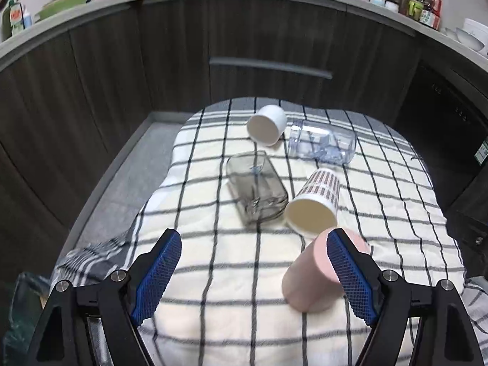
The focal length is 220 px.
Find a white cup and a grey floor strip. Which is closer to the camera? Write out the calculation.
White cup: at (267, 124), depth ≈ 39.6 cm
Grey floor strip: at (127, 174), depth ≈ 98.8 cm
Depths: 39.6 < 98.8
Closer: white cup
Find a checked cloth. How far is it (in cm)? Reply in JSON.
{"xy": [220, 288], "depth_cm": 24.2}
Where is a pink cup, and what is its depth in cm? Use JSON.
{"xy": [310, 279], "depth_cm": 18.0}
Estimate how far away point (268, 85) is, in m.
1.012
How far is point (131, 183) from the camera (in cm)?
94.9
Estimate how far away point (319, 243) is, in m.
0.182
